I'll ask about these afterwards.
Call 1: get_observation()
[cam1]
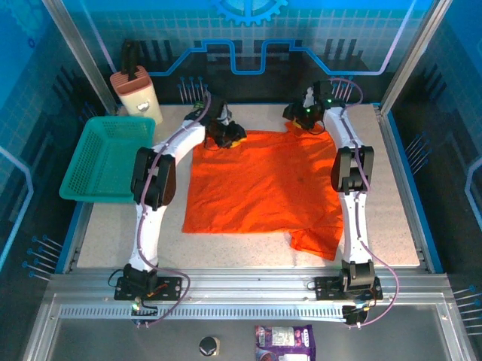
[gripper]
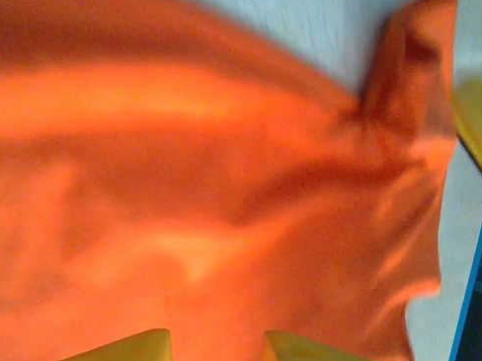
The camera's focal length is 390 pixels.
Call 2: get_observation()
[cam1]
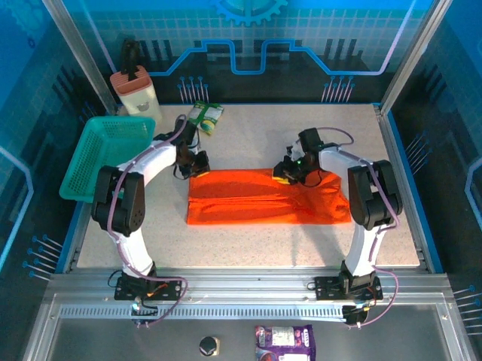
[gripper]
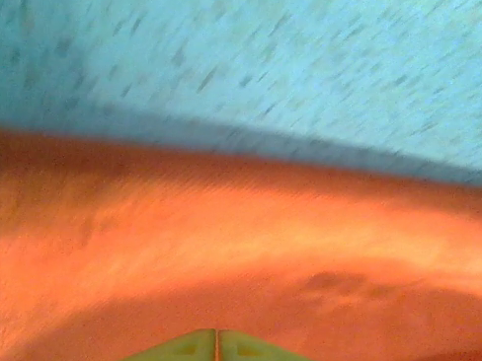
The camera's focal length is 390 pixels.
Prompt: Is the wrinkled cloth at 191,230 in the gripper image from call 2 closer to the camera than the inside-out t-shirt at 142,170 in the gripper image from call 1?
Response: yes

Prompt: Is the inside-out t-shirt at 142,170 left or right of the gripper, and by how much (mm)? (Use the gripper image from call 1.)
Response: left by 32

